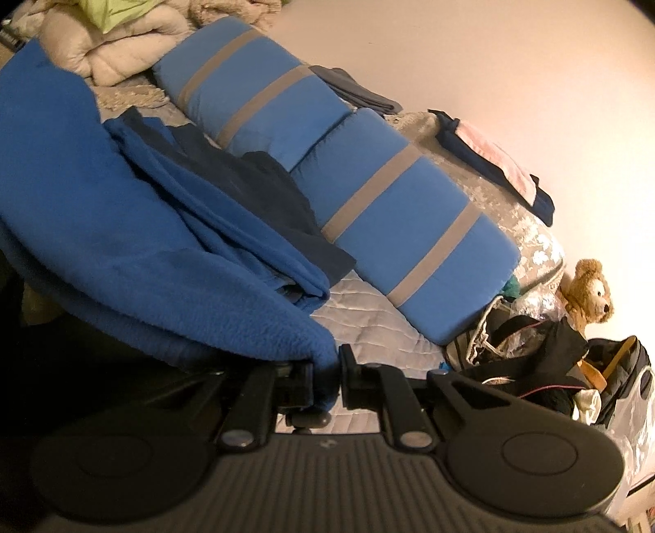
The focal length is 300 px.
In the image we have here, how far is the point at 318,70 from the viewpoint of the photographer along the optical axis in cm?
77.1

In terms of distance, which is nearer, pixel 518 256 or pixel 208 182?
pixel 208 182

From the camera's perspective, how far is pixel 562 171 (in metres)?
0.762

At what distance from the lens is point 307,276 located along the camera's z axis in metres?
0.436

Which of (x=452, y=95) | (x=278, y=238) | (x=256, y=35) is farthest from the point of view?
(x=452, y=95)

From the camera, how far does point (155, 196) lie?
371mm

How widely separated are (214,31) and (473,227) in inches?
35.56

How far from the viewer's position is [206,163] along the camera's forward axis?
0.525m

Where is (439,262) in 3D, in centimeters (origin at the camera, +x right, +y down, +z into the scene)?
(26.1, -3.4, 66.4)

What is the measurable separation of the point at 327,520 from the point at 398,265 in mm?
669

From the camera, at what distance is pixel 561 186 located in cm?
77.8

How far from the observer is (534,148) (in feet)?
2.558

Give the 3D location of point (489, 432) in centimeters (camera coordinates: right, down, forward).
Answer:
(3.6, 3.4, 5.3)

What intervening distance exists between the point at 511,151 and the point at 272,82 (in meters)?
0.774

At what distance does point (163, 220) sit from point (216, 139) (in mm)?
473

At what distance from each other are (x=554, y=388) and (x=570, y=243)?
24.78 inches

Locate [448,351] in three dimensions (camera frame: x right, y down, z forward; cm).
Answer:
(29.2, 17.3, 66.8)

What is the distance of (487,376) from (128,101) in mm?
1046

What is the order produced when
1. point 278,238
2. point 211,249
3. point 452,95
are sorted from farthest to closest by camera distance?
point 452,95 → point 278,238 → point 211,249

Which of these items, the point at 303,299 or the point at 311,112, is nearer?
the point at 303,299

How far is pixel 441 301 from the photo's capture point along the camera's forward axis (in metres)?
0.673

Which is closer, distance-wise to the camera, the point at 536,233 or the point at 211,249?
the point at 211,249

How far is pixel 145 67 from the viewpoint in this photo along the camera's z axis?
23.32 inches
